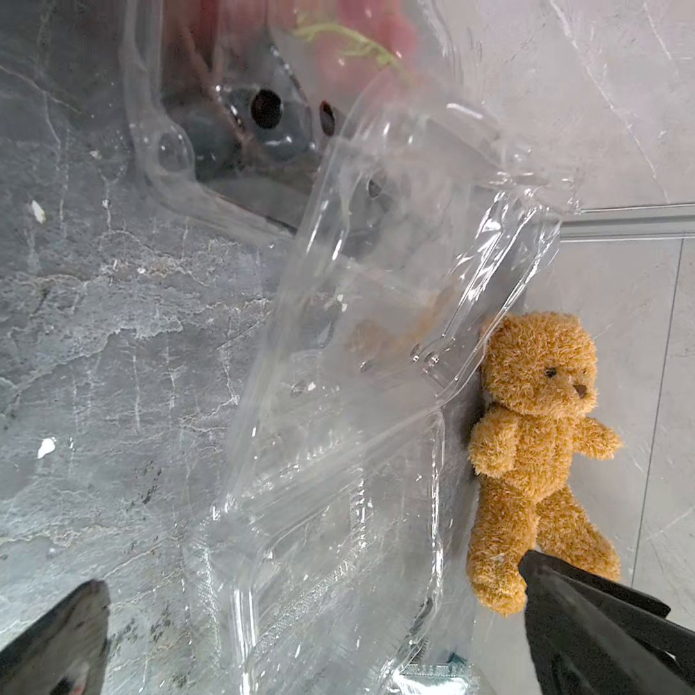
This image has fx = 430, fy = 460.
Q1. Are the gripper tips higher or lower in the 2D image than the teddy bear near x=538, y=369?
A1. The gripper tips are lower in the 2D image.

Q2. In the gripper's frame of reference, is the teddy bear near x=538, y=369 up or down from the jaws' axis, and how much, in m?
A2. It's 0.12 m down in the gripper's frame.

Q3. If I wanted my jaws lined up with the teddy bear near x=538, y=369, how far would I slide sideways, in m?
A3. Maybe 0.23 m to the right.

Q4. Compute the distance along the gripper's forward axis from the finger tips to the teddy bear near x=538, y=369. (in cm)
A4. 34 cm ahead.

